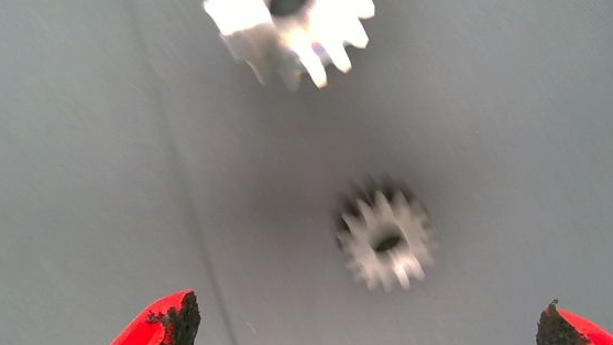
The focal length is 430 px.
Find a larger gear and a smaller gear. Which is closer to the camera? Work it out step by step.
Larger gear: at (293, 0), depth ≈ 13.6 cm
Smaller gear: at (385, 239), depth ≈ 19.1 cm
Compare the depths: 13.6 < 19.1
Closer: larger gear
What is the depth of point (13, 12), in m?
0.153
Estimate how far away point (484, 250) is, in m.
0.227
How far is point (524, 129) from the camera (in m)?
0.199
